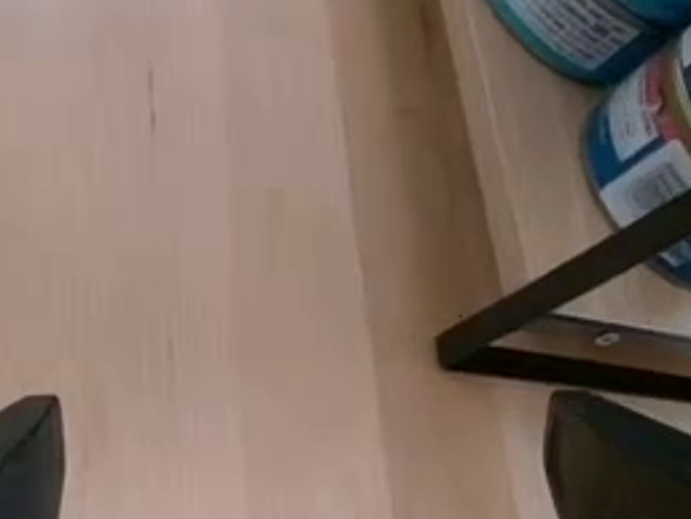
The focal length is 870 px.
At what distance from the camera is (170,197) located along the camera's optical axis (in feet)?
0.876

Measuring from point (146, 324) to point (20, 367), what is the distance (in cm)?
3.9

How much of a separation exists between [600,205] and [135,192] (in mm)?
151

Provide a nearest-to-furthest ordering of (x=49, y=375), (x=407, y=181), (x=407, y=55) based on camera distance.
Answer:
1. (x=49, y=375)
2. (x=407, y=181)
3. (x=407, y=55)

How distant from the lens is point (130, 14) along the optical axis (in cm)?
29.4

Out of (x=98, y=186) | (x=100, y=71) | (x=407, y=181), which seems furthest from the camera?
(x=407, y=181)

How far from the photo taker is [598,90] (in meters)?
0.330

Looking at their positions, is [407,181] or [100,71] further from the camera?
[407,181]

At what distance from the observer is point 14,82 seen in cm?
25.6

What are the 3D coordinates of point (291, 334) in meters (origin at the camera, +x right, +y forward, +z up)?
(-0.017, 0.267, -0.023)

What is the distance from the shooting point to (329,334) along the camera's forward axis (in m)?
0.275

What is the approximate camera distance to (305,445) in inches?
9.92

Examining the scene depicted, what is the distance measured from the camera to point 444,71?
0.371 meters

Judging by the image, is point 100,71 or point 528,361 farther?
point 528,361

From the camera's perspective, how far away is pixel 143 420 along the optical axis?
22.9 cm

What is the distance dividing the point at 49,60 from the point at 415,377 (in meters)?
0.153

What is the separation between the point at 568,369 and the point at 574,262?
0.277 ft

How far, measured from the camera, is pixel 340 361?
0.894ft

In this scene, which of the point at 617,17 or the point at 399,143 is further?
the point at 399,143

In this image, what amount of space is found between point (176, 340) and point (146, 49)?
105mm

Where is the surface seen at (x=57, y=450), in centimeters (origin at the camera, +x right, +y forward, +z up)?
(-3.4, 10.1, -2.3)

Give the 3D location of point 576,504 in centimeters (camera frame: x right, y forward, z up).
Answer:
(2.6, 10.3, -2.8)

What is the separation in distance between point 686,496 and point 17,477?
0.064 metres
